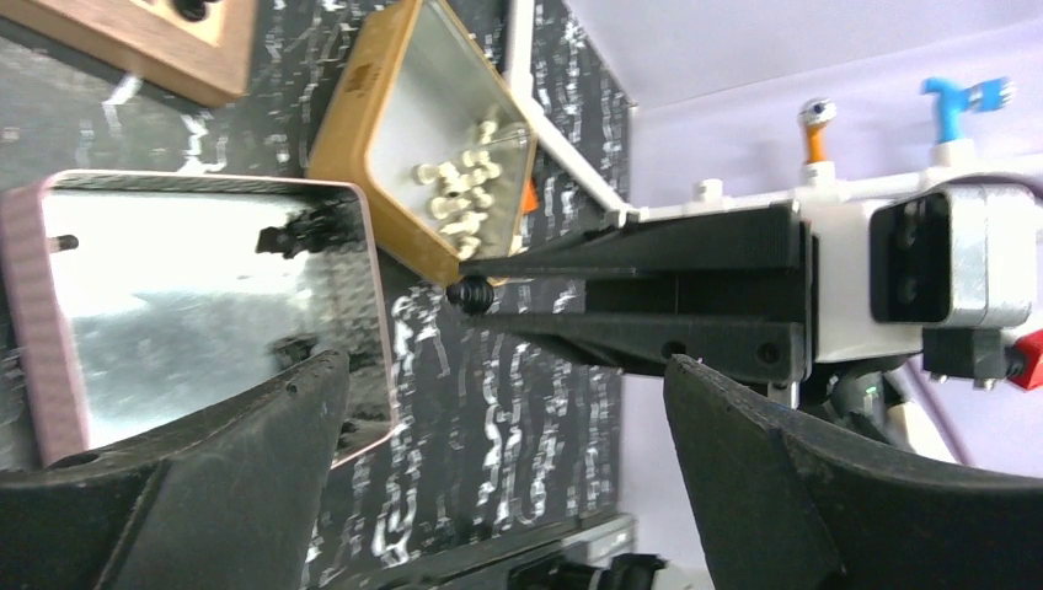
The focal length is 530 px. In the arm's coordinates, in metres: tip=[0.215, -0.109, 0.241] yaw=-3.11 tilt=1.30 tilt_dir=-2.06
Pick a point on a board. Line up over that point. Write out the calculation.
Board: pixel (178, 42)
Going straight down, the gripper lands at: (110, 360)
Error right in the picture ≈ 0.008 m
Error up in the picture ≈ 0.165 m
Picture right, in the arm's axes = (cos(yaw), sin(yaw)) = (cos(-3.11), sin(-3.11)) = (-1.000, -0.032)
Picture up, in the arm's axes = (-sin(yaw), cos(yaw)) = (0.032, -1.000)
Move = error right × picture right + error up × picture up = 0.008 × (-1.000, -0.032) + 0.165 × (0.032, -1.000) = (-0.003, -0.165) m
Goal = tip + move = (0.215, -0.109) + (-0.003, -0.165) = (0.212, -0.274) m
Distance to move = √((-0.003)² + (-0.165)²) = 0.165 m
Lined up to begin with (within 0.02 m)? 0.165 ≥ 0.02, so no
